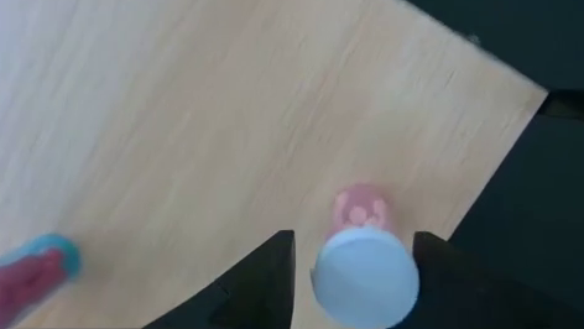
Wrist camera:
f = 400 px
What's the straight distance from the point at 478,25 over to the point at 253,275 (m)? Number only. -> 0.121
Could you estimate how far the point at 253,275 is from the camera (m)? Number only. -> 0.078
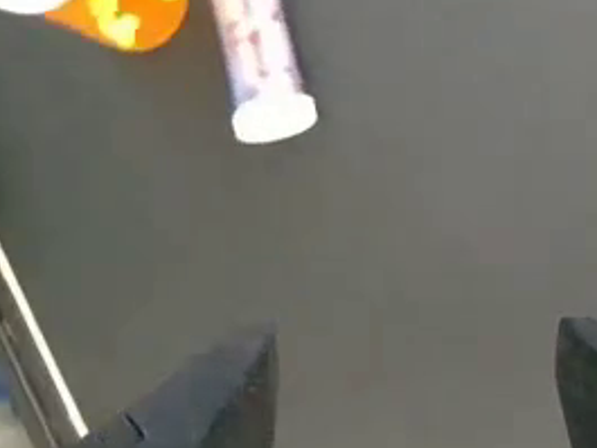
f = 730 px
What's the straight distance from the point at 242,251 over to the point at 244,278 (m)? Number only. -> 0.010
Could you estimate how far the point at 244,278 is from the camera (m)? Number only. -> 0.265
